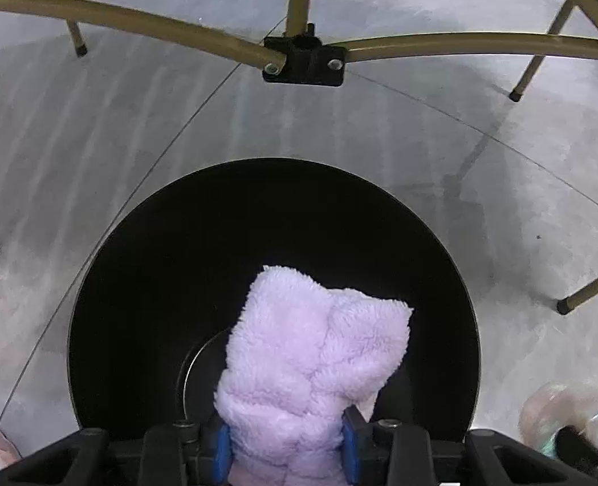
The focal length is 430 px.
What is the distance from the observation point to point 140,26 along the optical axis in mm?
204

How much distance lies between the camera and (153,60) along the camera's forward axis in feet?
2.213

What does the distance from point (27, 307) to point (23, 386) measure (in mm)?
103

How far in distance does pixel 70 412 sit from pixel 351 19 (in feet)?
2.710

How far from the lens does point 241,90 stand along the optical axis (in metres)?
0.648

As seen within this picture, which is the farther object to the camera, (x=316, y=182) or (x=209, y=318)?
(x=209, y=318)

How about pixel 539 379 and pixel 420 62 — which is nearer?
pixel 539 379

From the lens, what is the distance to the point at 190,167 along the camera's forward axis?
1.878ft

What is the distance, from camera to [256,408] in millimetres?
119

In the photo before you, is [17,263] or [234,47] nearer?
[234,47]

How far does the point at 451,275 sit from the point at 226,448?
0.540 ft

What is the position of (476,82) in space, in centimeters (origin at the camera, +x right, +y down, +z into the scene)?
(33.5, -31.5, 72.6)

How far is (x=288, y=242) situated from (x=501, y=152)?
1.657ft

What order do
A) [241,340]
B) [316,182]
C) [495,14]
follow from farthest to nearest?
1. [495,14]
2. [316,182]
3. [241,340]

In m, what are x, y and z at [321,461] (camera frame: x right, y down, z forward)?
(0.007, 0.068, 0.120)

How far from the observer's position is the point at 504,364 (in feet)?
1.593

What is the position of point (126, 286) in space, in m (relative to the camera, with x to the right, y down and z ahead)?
(-0.104, 0.024, 0.242)

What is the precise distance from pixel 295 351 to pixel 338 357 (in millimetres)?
14

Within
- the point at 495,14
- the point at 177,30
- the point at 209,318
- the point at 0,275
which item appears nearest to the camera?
the point at 177,30

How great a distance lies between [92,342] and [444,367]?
201 mm

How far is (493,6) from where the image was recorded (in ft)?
2.979

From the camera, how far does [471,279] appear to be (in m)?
0.534

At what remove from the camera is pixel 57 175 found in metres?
0.554
